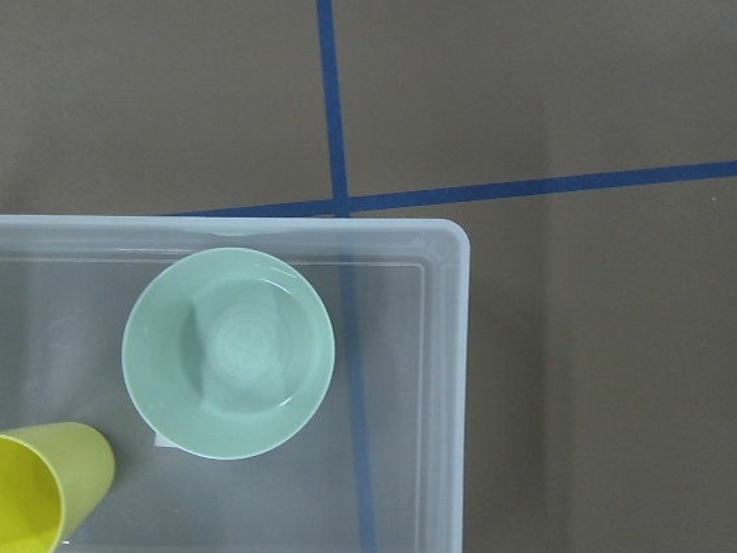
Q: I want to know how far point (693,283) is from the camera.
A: Approx. 383 millimeters.
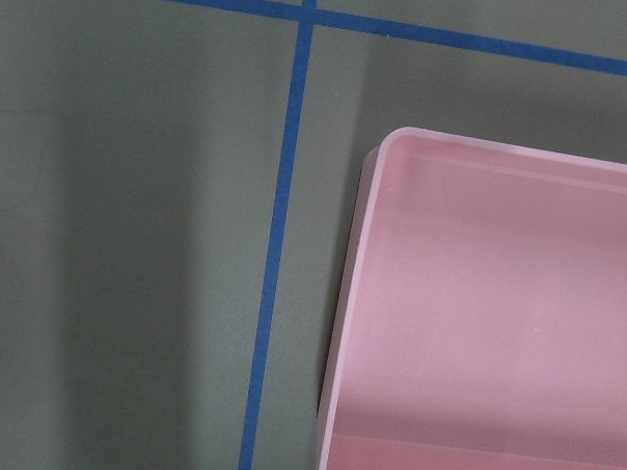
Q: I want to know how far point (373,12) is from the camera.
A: Approx. 322 millimeters.
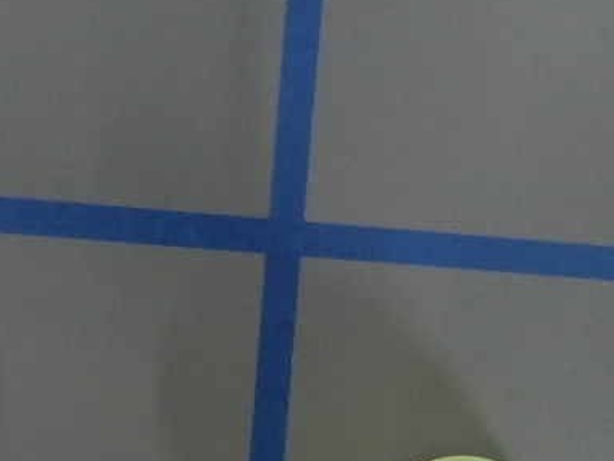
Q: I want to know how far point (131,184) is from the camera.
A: Approx. 208 millimeters.
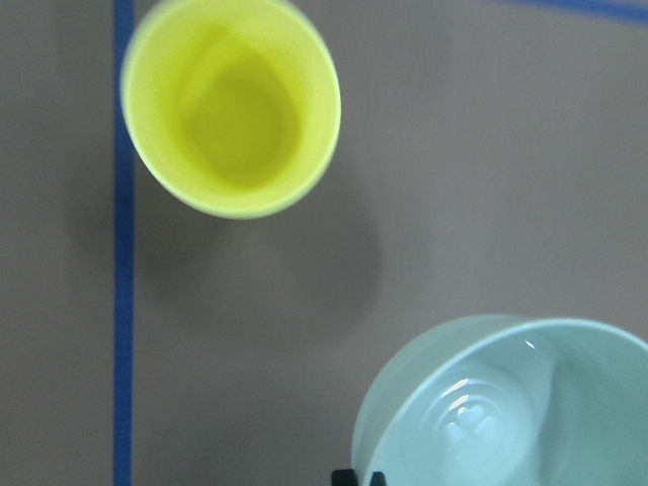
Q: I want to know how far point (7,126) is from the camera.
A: Approx. 231 millimeters.
